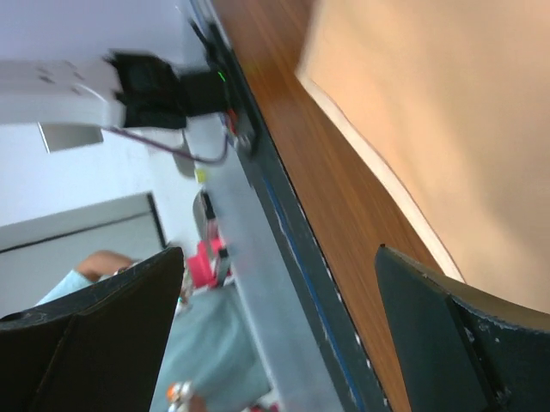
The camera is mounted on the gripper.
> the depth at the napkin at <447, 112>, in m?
0.161 m from the camera.
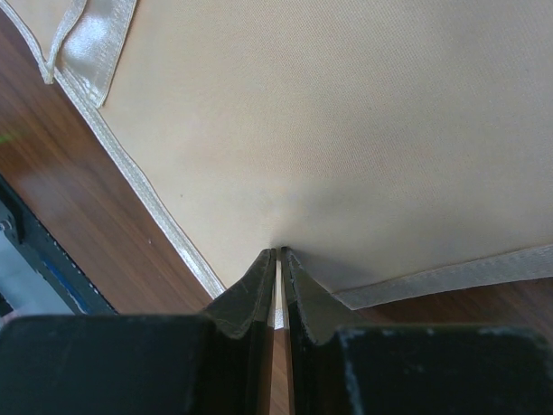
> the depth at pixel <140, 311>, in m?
0.296 m from the camera.
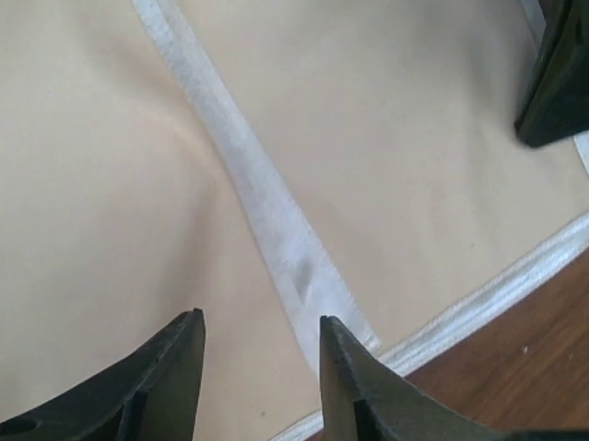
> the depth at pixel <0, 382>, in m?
0.210 m from the camera.
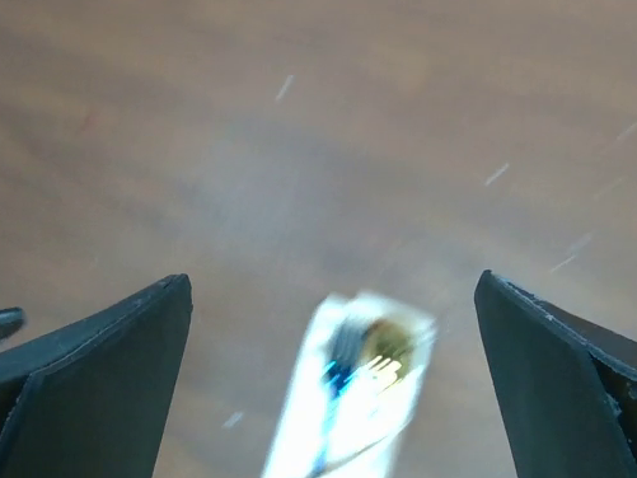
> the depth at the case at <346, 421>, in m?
0.369 m from the camera.
